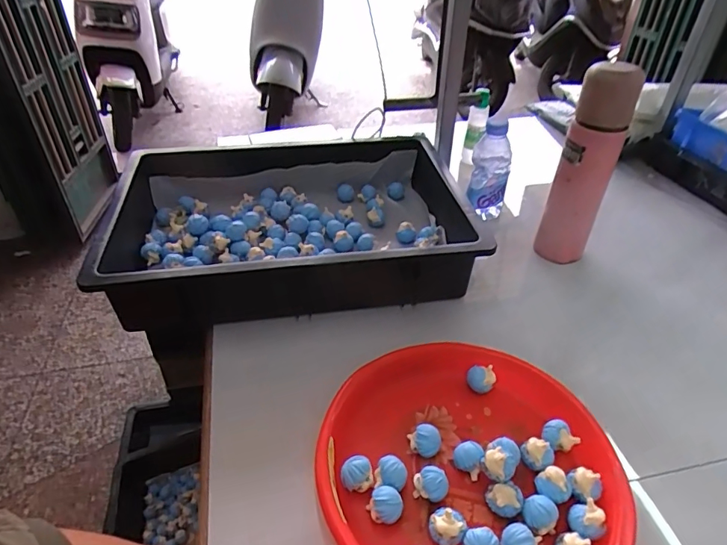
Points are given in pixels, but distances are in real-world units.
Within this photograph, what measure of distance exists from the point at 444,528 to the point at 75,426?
1220mm

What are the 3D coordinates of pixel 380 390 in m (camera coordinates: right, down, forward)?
(0.017, 0.118, 0.484)

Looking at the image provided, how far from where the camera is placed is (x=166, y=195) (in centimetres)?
71.1

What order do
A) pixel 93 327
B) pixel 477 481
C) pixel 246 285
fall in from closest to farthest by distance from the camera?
pixel 477 481, pixel 246 285, pixel 93 327

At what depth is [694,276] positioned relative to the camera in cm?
65.0

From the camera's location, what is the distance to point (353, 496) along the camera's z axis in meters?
0.405

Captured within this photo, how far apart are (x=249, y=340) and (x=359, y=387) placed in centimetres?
14.9

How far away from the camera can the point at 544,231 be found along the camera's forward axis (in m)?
0.654

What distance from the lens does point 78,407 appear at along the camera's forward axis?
4.265ft

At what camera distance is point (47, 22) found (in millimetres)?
1451

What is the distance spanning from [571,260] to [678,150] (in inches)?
13.68

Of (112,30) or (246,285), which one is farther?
(112,30)

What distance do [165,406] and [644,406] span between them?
107.6 centimetres

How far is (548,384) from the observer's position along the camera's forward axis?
1.539 feet

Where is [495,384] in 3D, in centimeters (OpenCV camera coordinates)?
(13.5, 11.4, 48.9)

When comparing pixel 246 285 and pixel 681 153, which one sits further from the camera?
pixel 681 153

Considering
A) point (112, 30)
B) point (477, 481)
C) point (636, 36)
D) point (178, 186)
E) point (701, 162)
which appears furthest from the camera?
point (636, 36)

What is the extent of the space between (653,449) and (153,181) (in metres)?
0.699

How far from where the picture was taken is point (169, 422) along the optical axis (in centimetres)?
119.2

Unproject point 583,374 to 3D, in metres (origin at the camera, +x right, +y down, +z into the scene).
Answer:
(0.240, 0.111, 0.524)

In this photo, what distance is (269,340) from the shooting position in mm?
551

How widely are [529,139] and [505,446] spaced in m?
0.846
